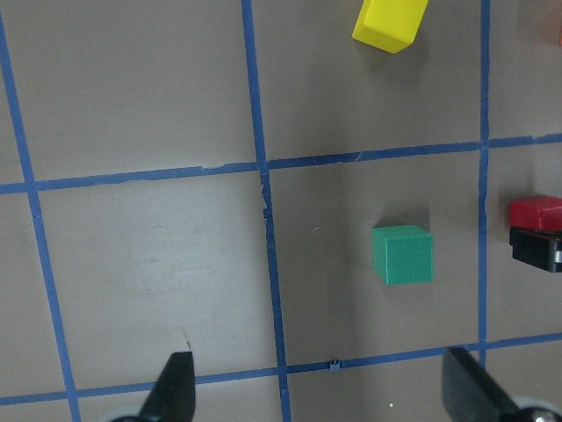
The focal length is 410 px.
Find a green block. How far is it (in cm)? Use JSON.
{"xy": [402, 248], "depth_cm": 40.4}
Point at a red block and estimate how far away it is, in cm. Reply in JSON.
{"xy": [539, 213], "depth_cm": 41.1}
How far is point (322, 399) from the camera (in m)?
0.484
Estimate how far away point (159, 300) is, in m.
0.448
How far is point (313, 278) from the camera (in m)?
0.456
